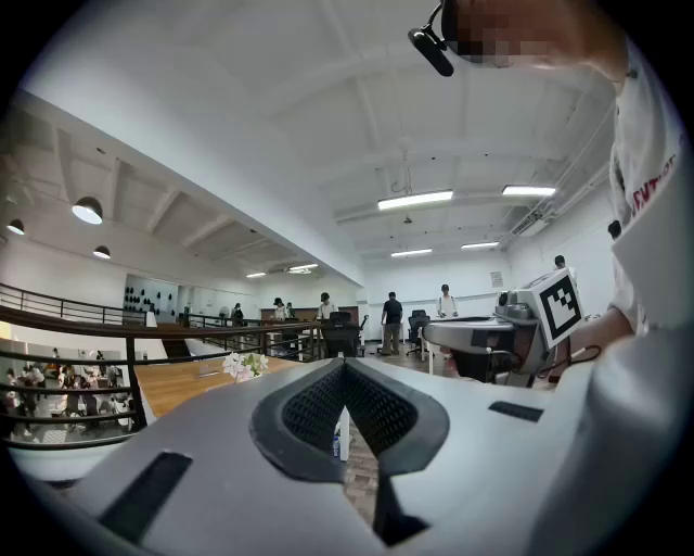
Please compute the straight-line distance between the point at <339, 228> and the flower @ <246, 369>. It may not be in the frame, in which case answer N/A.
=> 4.18 m
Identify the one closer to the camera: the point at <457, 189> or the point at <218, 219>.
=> the point at <457, 189>
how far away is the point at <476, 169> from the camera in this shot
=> 2.33 m
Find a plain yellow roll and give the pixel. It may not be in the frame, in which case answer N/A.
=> N/A
